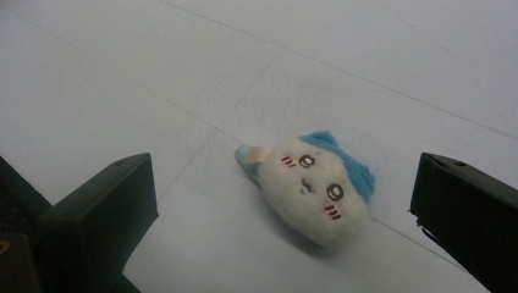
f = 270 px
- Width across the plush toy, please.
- around 6.2 centimeters
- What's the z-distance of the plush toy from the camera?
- around 13.4 centimeters
